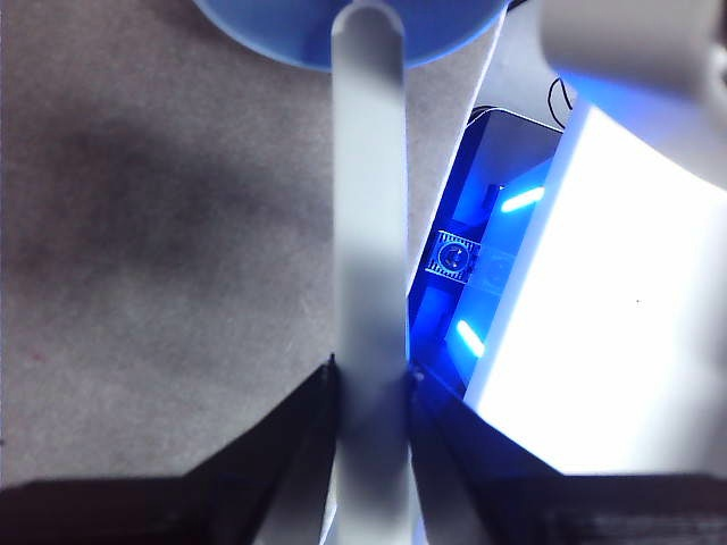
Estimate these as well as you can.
point (304, 484)-to-point (274, 365) depth gap: 0.142 m
point (381, 274) camera distance: 0.117 m
nearer the camera, point (274, 478) or point (295, 159): Point (274, 478)
line length point (682, 65) to point (381, 274): 0.110 m
point (682, 65) distance to camera: 0.148 m
